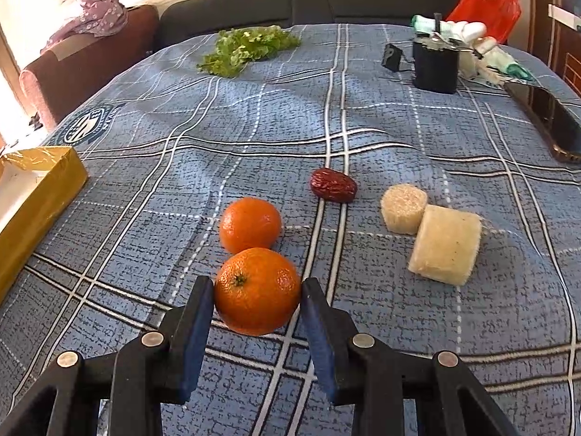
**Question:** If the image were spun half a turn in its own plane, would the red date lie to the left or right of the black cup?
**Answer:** right

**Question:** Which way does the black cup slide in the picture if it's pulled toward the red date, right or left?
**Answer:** left

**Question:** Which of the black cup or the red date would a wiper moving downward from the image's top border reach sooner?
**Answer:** the black cup

